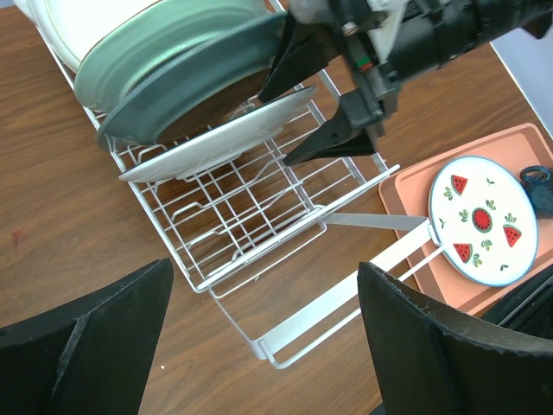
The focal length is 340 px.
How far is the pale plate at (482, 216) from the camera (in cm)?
51.8
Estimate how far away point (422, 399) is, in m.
0.08
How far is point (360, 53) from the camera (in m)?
0.20
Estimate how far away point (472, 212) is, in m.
0.53
